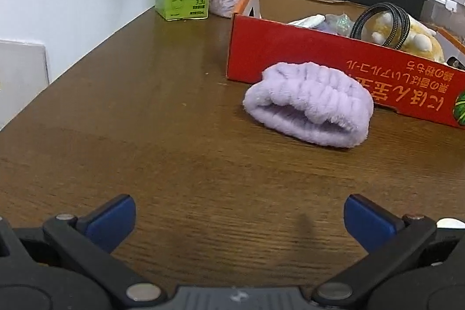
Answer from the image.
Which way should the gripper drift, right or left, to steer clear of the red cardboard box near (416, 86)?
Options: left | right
left
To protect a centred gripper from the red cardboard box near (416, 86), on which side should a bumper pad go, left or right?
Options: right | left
right
